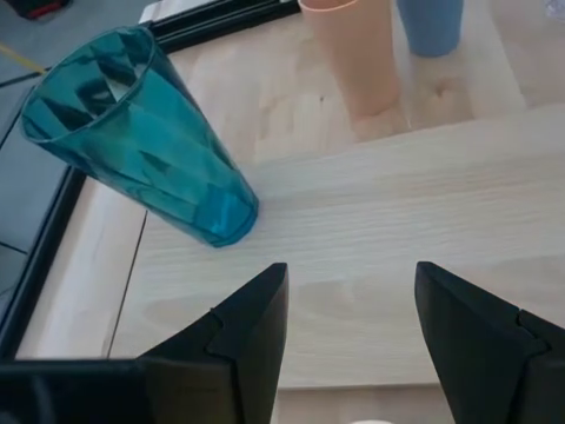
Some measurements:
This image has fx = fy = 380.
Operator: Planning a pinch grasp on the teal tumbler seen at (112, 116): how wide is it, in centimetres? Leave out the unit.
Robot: 7.4
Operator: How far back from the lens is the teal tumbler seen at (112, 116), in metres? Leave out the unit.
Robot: 0.189
